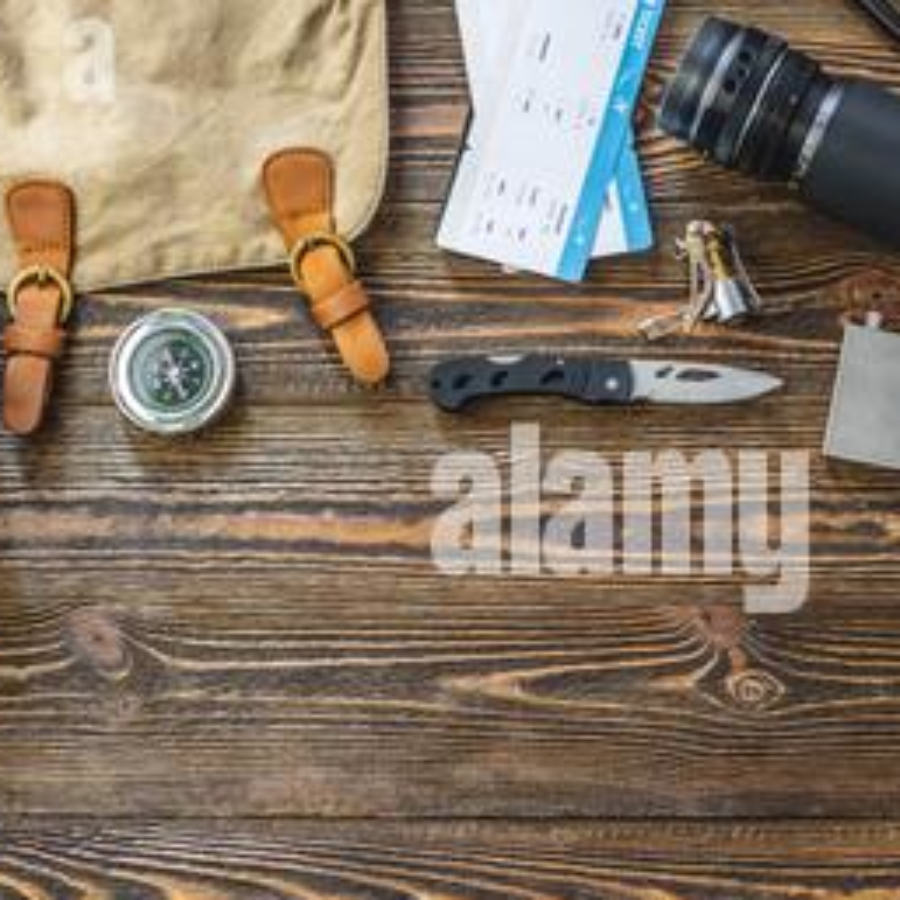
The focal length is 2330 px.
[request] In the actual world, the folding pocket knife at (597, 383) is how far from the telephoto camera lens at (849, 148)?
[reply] 0.17 metres.
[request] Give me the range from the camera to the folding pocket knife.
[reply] 1.19 metres.
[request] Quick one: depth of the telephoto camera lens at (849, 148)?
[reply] 1.16 metres.
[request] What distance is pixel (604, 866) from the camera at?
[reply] 1.20 metres.
